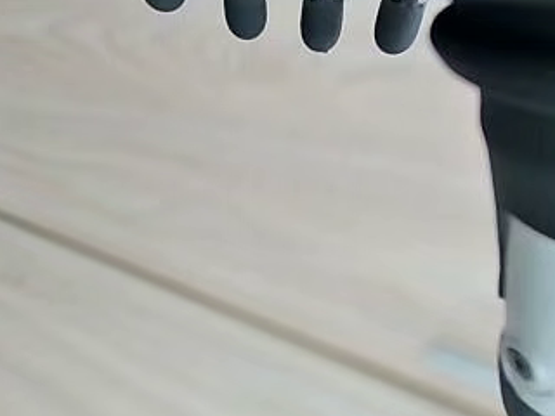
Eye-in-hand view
Checking: how far is pixel (87, 319) from my camera right now?
Pixel (87, 319) lies at roughly 54.5 centimetres from the camera.
Pixel (111, 266) or pixel (526, 359): which one is nearer the camera?
Of the two, pixel (111, 266) and pixel (526, 359), the one nearest the camera is pixel (526, 359).
Is pixel (521, 75) in front of pixel (77, 328), as seen from the camera?
yes
Which is the far one, pixel (9, 307) or pixel (510, 266)?
From the camera's viewpoint, the farther of pixel (9, 307) and pixel (510, 266) is pixel (9, 307).
how far between pixel (526, 359) and pixel (521, 75)
The real-world distance between pixel (526, 359) and pixel (521, 75) is approximately 4.5 centimetres.
Estimate the distance that separates pixel (77, 328) and pixel (9, 307).
Pixel (77, 328) and pixel (9, 307) are 12.6 centimetres apart.
